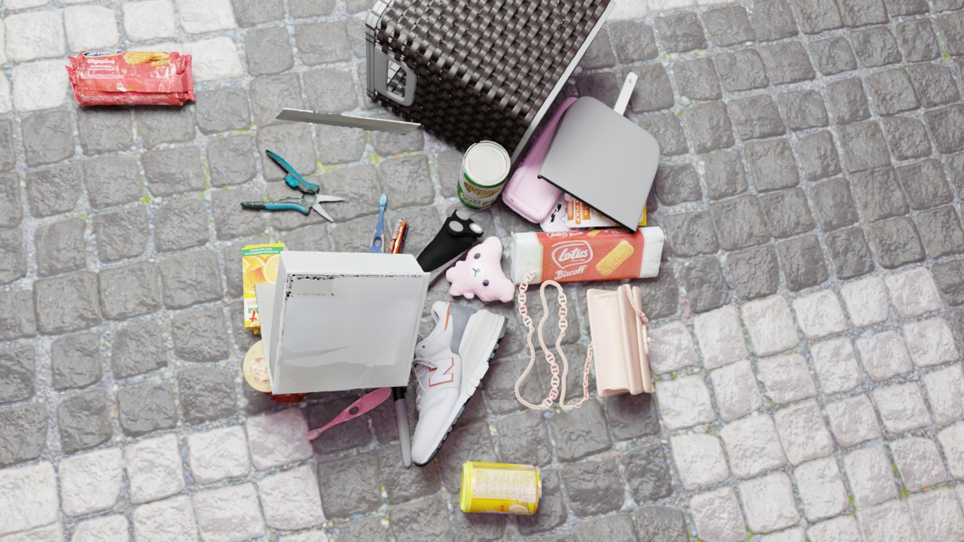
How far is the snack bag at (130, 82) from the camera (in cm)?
100.1
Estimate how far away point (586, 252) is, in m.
1.00
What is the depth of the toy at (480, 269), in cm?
100.9
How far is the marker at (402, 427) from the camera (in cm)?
97.6
